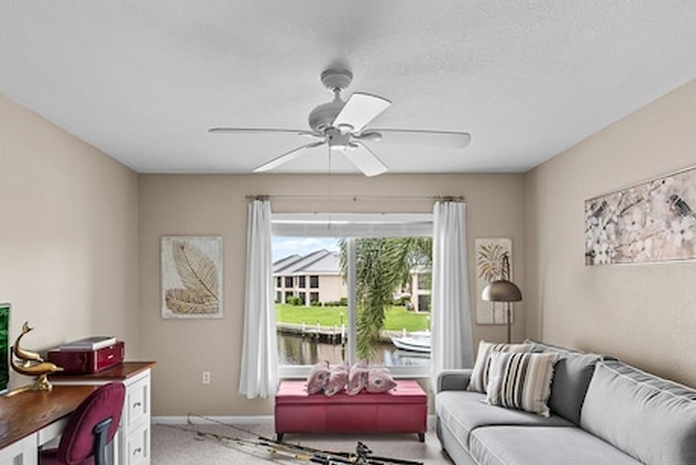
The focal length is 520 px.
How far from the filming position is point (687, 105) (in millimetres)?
2918

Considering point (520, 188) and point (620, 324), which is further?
point (520, 188)

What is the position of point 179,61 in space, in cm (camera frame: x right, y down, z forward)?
(-81, -81, 249)

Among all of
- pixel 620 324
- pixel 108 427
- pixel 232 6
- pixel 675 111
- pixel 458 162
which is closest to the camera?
pixel 232 6

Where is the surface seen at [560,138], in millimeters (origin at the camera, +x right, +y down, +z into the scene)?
(1592, -700, 4010)

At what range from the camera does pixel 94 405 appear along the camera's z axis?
239cm

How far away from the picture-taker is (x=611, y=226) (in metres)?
3.64

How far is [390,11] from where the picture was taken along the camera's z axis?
207 cm

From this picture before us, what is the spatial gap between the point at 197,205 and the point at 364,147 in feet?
8.75

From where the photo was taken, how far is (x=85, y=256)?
387cm

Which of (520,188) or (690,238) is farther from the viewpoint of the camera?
(520,188)

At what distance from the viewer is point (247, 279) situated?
16.2 feet

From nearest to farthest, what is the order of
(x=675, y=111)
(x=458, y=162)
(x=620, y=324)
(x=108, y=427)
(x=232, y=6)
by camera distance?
(x=232, y=6) → (x=108, y=427) → (x=675, y=111) → (x=620, y=324) → (x=458, y=162)

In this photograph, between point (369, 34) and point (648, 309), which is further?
point (648, 309)

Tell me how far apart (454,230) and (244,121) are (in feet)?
8.22

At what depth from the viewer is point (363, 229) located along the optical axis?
17.1 ft

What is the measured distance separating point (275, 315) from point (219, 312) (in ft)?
1.78

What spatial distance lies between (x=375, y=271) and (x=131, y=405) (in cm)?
273

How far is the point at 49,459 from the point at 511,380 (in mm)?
2911

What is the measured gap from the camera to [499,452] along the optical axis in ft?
9.22

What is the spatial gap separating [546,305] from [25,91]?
4322mm

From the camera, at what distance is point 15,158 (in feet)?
9.85

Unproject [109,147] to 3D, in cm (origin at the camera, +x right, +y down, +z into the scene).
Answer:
(-189, -67, 407)
